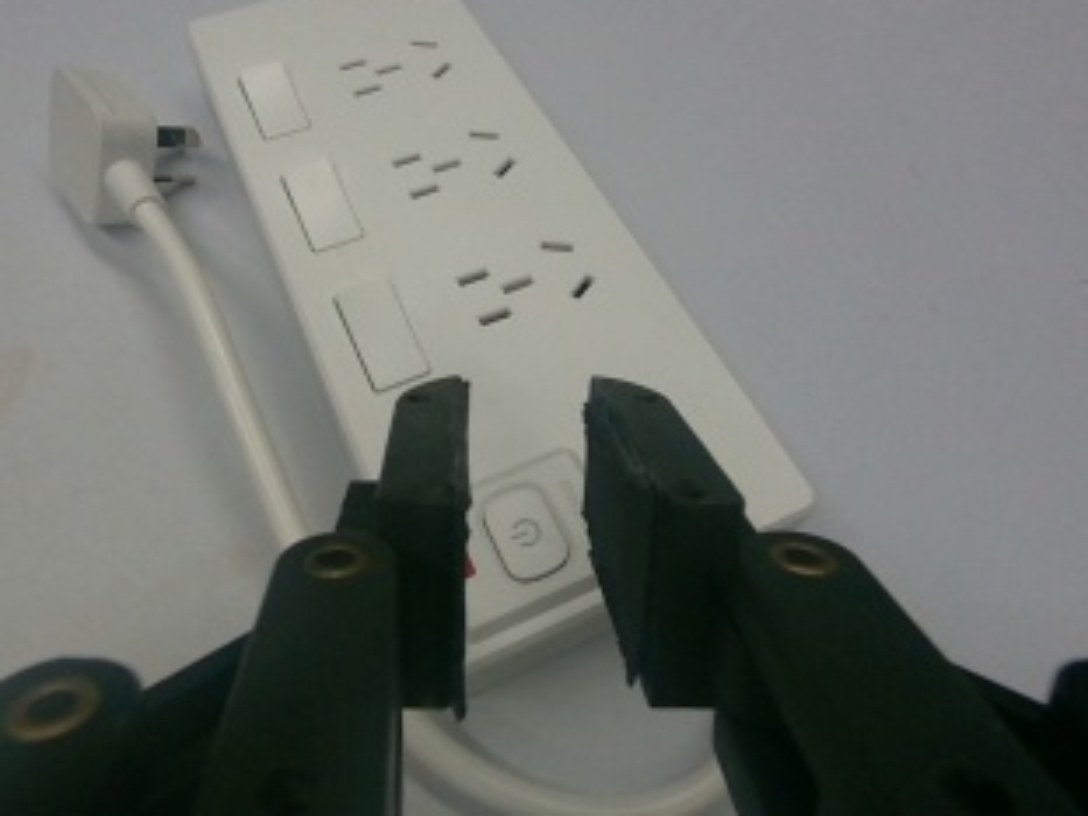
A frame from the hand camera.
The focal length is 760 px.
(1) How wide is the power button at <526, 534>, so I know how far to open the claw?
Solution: 1.3 centimeters
